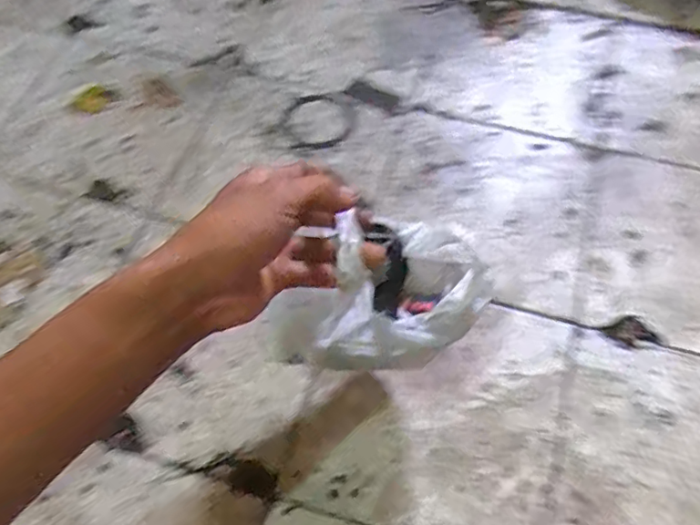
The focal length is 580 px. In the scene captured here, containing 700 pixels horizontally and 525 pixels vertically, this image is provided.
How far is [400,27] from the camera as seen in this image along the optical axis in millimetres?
985

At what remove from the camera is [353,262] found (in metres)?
0.408

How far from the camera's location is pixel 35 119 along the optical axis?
96.6 cm

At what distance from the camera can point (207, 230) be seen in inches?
12.52

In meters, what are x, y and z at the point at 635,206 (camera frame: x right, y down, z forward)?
(0.408, -0.080, 0.804)

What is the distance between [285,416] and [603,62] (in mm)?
761

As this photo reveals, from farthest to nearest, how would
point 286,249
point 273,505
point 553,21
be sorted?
1. point 553,21
2. point 273,505
3. point 286,249

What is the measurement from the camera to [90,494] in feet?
2.207

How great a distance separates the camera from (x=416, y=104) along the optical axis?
912mm

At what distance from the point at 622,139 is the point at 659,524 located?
548 millimetres

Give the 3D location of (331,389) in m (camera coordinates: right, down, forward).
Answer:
(-0.022, 0.153, 0.700)

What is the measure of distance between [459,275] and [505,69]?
534mm

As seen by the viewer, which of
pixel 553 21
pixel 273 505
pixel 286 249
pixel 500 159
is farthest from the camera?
pixel 553 21

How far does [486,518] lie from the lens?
0.625m

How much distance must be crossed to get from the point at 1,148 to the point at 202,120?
30.6 centimetres

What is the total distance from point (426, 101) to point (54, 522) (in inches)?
29.40

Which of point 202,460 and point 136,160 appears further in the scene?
point 136,160

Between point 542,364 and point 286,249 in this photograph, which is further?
point 542,364

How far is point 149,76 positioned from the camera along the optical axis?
3.228 feet

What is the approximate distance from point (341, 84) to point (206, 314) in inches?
26.40

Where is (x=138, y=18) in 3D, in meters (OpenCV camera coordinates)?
(-0.359, -0.417, 1.012)

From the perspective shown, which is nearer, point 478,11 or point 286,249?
point 286,249

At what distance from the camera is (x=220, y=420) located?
696 millimetres
